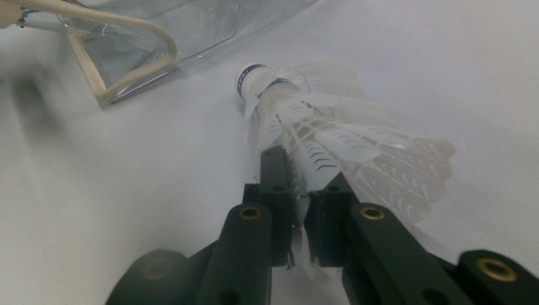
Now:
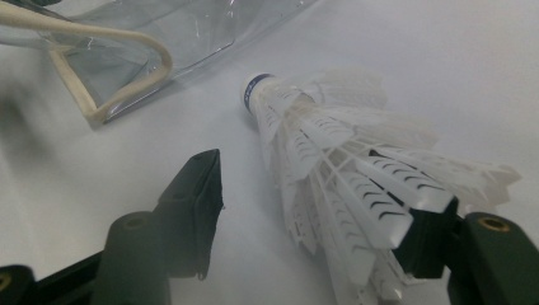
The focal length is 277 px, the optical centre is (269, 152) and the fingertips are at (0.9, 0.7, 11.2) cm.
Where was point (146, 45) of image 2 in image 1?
[155, 34]
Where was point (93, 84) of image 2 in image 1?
[105, 68]
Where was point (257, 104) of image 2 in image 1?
[247, 91]
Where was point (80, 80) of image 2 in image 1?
[94, 63]
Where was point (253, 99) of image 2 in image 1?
[245, 86]
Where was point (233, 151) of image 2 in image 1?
[224, 134]
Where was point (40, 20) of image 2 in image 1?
[58, 5]
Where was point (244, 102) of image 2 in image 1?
[237, 89]
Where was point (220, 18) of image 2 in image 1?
[224, 12]
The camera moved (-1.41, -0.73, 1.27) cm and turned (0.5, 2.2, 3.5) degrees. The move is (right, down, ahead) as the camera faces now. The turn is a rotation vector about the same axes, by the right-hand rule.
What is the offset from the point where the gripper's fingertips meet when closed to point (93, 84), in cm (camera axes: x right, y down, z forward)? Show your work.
Match in image 1: (105, 68)
Lens distortion: small
Without the rotation = (105, 68) rotated by (-0.5, -2.2, -3.5) degrees = (86, 79)
Parallax in x = 86 − 93 = -7 px, too small to triangulate
Estimated depth ≈ 21.8 cm
Right of the camera ≈ -14.0 cm
Down from the camera ≈ -5.4 cm
From the fingertips = (right, down, depth) − fingertips = (-14.0, -5.4, 21.8) − (0.9, 0.7, 11.2) = (-14.9, -6.1, 10.6) cm
Is that point where the fingertips would close? no
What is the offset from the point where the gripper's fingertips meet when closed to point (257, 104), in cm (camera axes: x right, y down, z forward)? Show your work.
Match in image 1: (247, 91)
Lens distortion: small
Without the rotation = (247, 91) rotated by (-0.5, -2.2, -3.5) degrees = (233, 95)
Parallax in x = 233 − 257 = -24 px
Pixels from centre = 233 − 269 = -36 px
Depth = (focal length × move right − pixels from centre × move ahead) ÷ parallax = (277 × (-1.41) − (-36) × 1.27) ÷ (-24) = (-390.57 − (-45.72)) ÷ (-24) = -344.85 ÷ (-24) = 14.4 cm
Right of the camera = (x − centre x) × depth ÷ focal length = (257 − 269) × 14.4 ÷ 277 = -0.6 cm
Down from the camera = (y − centre y) × depth ÷ focal length = (104 − 152) × 14.4 ÷ 277 = -2.5 cm
From the fingertips = (right, down, depth) − fingertips = (-0.6, -2.5, 14.4) − (0.9, 0.7, 11.2) = (-1.5, -3.2, 3.2) cm
Is that point where the fingertips would close? no
